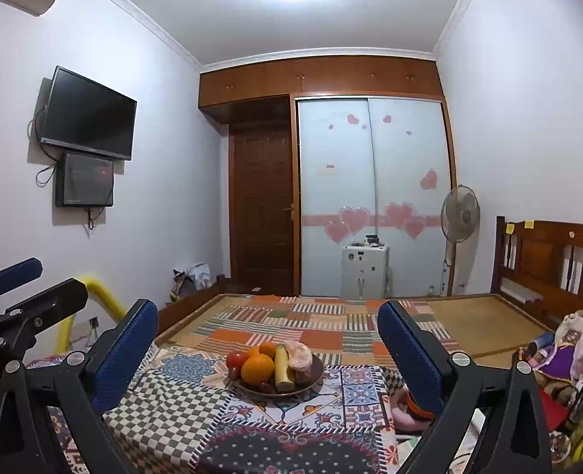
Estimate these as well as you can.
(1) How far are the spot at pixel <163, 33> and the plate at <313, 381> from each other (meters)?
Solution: Around 2.672 meters
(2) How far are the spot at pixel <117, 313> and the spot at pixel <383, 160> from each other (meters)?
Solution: Around 2.488 meters
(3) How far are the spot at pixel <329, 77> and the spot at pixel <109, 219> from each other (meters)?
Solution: Around 2.312 meters
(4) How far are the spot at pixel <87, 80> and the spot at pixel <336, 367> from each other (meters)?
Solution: Around 1.790 meters
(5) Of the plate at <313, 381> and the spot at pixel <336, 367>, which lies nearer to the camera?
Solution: The plate at <313, 381>
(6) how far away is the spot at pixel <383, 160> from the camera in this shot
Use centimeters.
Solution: Around 227.3 centimeters
